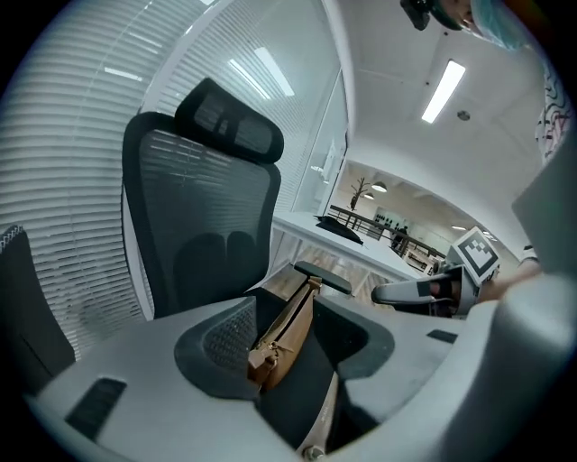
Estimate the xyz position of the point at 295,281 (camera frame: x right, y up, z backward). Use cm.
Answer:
(8.6, -59.1, -152.0)

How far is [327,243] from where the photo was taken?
69.6 cm

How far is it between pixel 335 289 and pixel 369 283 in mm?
2043

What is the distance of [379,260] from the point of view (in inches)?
24.25

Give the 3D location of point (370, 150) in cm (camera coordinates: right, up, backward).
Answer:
(189.1, 185.9, -258.7)

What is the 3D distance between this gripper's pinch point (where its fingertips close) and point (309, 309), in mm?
295

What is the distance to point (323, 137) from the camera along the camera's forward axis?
1200 millimetres

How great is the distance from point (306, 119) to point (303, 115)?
57 mm

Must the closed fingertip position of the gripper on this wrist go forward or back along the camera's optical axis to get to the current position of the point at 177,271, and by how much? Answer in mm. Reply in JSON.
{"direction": "forward", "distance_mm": 158}

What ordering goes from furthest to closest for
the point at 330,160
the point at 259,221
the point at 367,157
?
the point at 367,157, the point at 330,160, the point at 259,221

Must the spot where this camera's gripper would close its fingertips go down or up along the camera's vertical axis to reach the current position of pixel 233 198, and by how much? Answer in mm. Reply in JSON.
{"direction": "up", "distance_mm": 156}

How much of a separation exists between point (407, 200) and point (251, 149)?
4785 mm

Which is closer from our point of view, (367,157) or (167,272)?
(167,272)

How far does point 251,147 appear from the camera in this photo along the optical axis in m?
0.396

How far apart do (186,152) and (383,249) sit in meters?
1.294

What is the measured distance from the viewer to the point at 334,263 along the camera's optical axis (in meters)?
2.328

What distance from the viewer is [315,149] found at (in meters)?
1.156

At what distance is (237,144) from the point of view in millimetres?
359

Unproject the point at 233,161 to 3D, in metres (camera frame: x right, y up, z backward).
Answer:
(-0.168, 0.213, -0.377)

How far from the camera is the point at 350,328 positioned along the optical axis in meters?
0.068

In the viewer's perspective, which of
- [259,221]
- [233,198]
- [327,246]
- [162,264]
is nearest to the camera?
[162,264]

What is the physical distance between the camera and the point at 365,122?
242.2 cm

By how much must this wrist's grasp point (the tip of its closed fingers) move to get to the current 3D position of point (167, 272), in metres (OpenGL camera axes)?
(-0.283, -0.041, -0.135)

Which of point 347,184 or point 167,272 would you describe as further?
point 347,184

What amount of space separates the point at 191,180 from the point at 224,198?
105 mm

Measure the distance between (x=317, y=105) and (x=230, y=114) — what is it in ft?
3.130

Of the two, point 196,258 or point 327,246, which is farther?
point 327,246
